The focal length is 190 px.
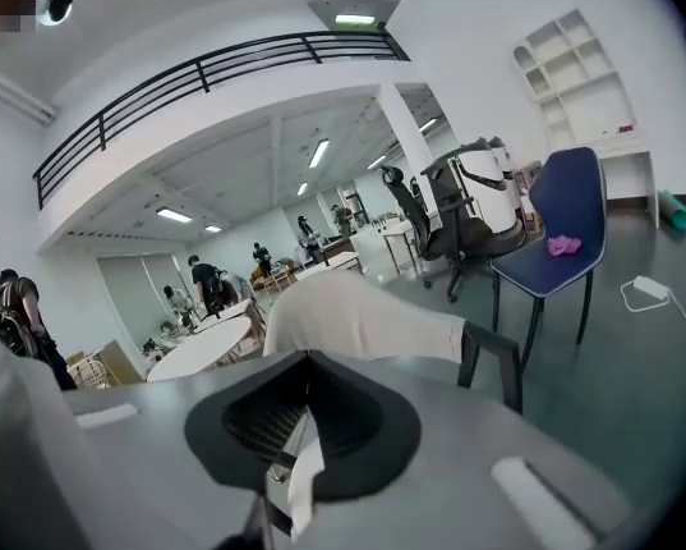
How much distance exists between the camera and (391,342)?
1.524 ft

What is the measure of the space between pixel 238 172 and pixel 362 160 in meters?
3.366

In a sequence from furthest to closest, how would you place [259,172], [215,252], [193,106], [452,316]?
[215,252], [259,172], [193,106], [452,316]

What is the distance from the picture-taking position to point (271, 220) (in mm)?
4945

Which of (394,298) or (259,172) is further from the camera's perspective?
(259,172)

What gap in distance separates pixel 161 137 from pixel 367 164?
4902 mm

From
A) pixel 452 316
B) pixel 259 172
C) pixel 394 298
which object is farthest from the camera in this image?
pixel 259 172

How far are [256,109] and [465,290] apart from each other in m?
2.575

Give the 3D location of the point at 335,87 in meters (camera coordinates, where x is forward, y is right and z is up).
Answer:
(1.651, -0.011, 2.145)

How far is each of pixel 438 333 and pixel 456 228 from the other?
1066 millimetres

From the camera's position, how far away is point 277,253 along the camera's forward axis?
5218 mm

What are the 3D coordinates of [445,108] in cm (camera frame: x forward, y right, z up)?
(211.1, 158.9, 235.1)

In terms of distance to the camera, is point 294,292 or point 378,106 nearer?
point 294,292

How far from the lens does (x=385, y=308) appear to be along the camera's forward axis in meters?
0.456

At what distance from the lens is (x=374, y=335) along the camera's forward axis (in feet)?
1.581

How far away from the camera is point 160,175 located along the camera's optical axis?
1.762 metres

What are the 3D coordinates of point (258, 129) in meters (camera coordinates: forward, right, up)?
(2.101, -1.134, 2.036)

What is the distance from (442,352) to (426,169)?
1910mm

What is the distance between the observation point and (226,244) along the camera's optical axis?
464.5 cm

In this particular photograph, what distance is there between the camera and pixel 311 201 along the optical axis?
528.4 cm

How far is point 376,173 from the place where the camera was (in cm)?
529.1

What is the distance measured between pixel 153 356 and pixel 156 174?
3195 millimetres
